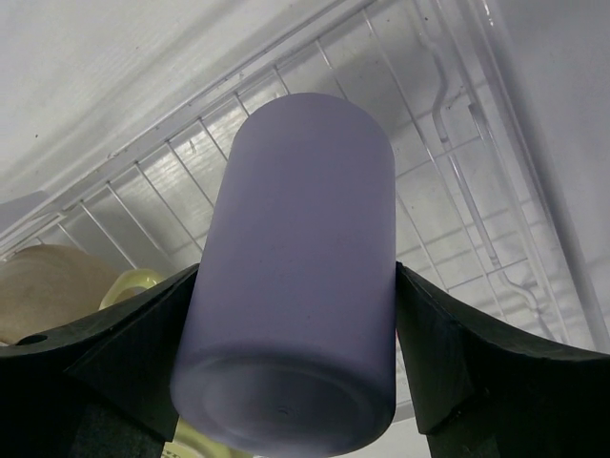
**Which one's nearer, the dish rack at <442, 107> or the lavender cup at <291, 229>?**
The lavender cup.

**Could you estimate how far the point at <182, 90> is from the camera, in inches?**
Somewhere near 9.9 inches.

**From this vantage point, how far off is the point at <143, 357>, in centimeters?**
9.5 centimeters or so.

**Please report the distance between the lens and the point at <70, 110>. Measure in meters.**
Roughly 0.267 meters from the viewpoint.

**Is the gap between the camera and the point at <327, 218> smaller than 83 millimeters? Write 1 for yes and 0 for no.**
0

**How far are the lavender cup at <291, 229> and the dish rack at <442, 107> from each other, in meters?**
Roughly 0.171 meters.

